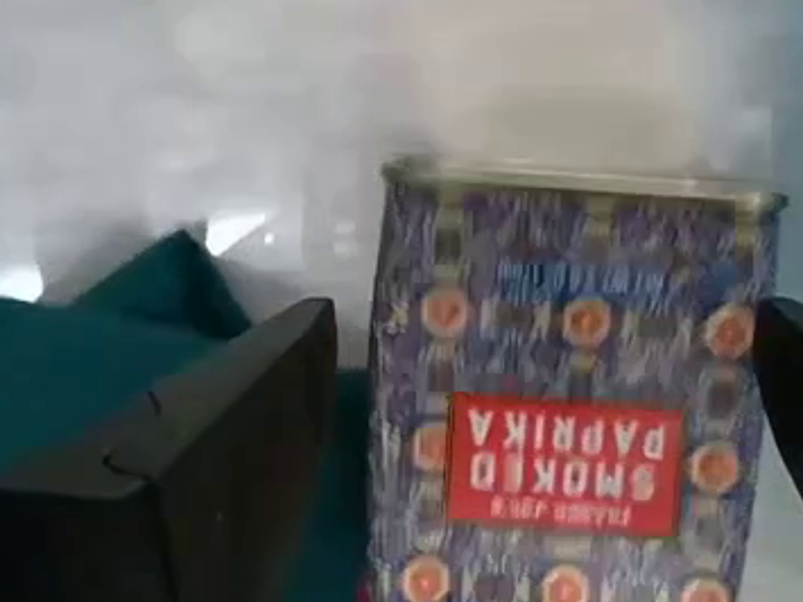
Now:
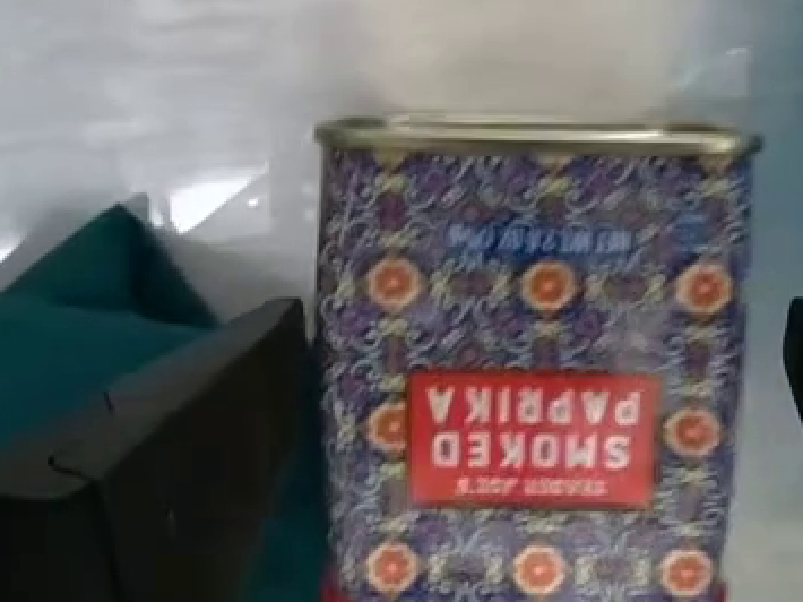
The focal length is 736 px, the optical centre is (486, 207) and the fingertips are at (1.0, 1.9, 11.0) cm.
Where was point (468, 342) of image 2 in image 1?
[510, 371]
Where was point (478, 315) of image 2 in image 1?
[520, 346]
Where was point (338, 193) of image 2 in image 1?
[399, 226]
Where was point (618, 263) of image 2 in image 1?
[652, 304]
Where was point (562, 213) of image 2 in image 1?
[603, 256]
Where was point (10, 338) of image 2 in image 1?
[80, 348]
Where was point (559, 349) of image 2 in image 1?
[594, 382]
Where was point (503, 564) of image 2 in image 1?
[531, 585]
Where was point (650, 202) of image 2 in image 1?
[684, 250]
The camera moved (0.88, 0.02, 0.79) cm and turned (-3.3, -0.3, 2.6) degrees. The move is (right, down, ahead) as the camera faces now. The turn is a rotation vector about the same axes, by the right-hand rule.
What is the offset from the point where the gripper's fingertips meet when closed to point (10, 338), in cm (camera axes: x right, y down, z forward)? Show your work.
Same point in image 1: (80, 348)
Lens distortion: small
With the camera's turn undone = (80, 348) rotated by (3.3, 0.3, -2.6) degrees = (95, 322)
Parallax in x = 95 - 10 = 85 px
Pixels from centre = 95 - 486 = -391 px
Depth = (focal length * move right - pixels from centre * move ahead) / parallax = (736 * 0.88 - (-391) * 0.79) / 85 = (647.68 - (-308.89)) / 85 = 956.57 / 85 = 11.3 cm
Right of the camera = (x - centre x) * depth / focal length = (10 - 486) * 11.3 / 736 = -7.3 cm
Down from the camera = (y - centre y) * depth / focal length = (338 - 207) * 11.3 / 736 = 2.0 cm
Offset = (right, down, depth) - fingertips = (-7.3, 2.0, 11.3) - (1.0, 1.9, 11.0) = (-8.3, 0.1, 0.3) cm
Between the fingers? no
